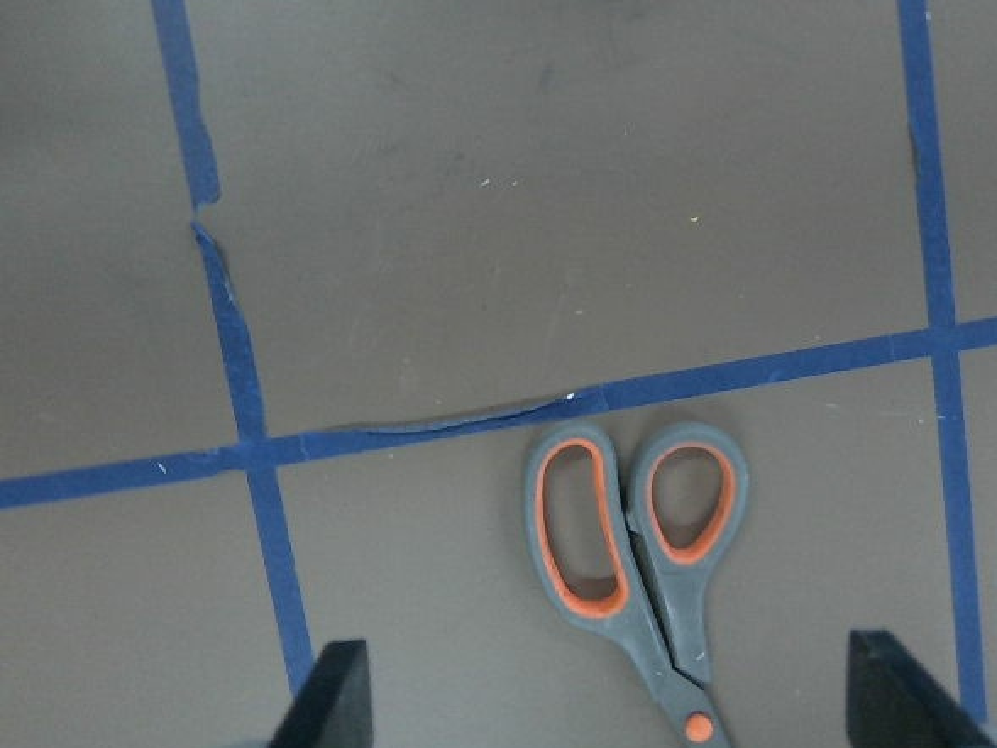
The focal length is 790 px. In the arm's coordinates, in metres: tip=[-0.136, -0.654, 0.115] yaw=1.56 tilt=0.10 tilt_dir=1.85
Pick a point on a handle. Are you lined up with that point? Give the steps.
Handle: at (683, 569)
Spot straight below the gripper: (552, 511)
Error right in the image ≈ 0.044 m
Error up in the image ≈ -0.020 m
Image right, in the arm's axes = (cos(yaw), sin(yaw)) = (cos(1.56), sin(1.56)) = (0.011, 1.000)
Image up, in the arm's axes = (-sin(yaw), cos(yaw)) = (-1.000, 0.011)
Move = error right · image right + error up · image up = 0.044 · (0.011, 1.000) + (-0.020) · (-1.000, 0.011) = (0.020, 0.044) m
New position = tip + move = (-0.136, -0.654) + (0.020, 0.044) = (-0.116, -0.610) m
Distance to move = √(0.020² + 0.044²) = 0.048 m
Lined up (within 0.02 m)? 0.048 ≥ 0.02, so no
